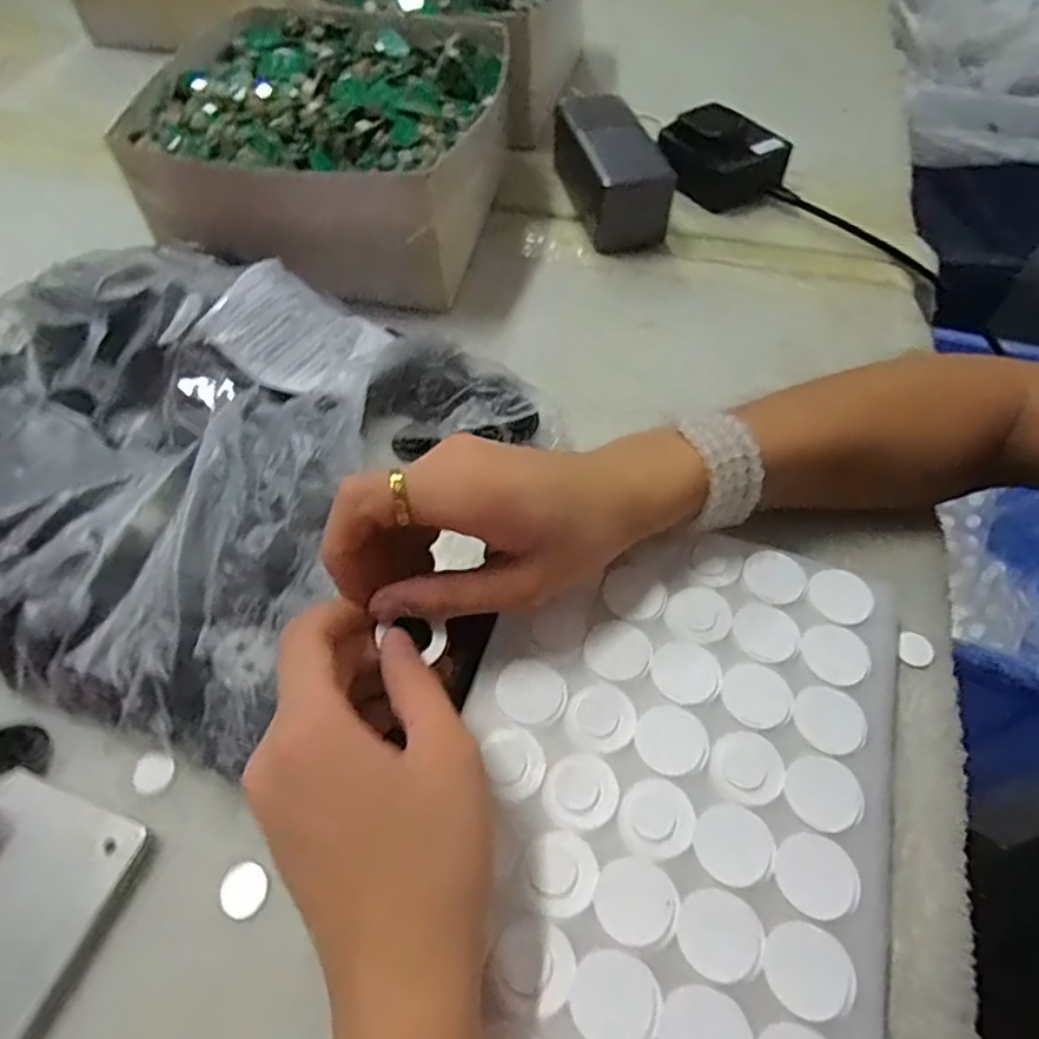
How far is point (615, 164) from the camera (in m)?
0.455
